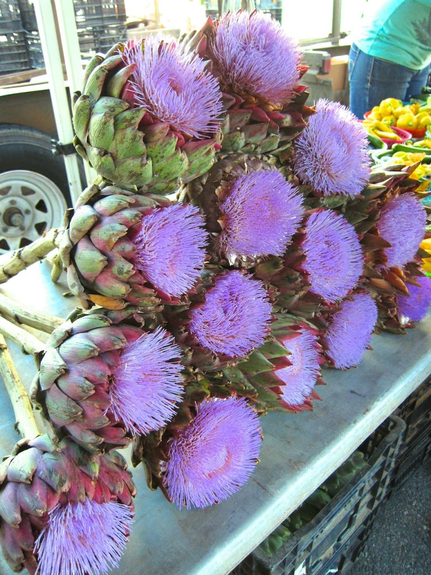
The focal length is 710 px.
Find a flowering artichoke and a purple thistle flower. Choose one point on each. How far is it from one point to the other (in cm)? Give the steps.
Flowering artichoke: pixel (147, 116), depth ~ 55.5 cm
Purple thistle flower: pixel (213, 452), depth ~ 59.0 cm
Offset across the image ~ 27.6 cm
Depth offset = 59.0 - 55.5 = 3.5 cm
Total distance = sqrt(offset across the image**2 + depth offset**2) = sqrt(27.6**2 + 3.5**2) = 27.8 cm
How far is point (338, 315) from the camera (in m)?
0.733
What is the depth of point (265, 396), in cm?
64.3
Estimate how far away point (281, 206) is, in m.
0.634
